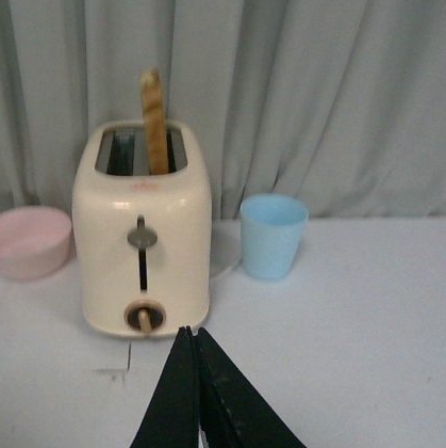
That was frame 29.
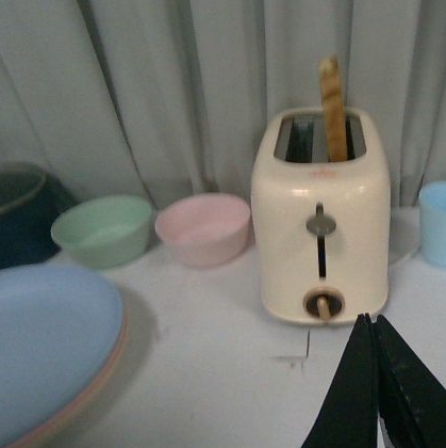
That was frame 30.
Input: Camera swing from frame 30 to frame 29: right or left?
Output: Right.
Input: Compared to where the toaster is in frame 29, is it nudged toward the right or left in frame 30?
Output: Right.
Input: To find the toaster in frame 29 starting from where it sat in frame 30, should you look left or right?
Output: Left.
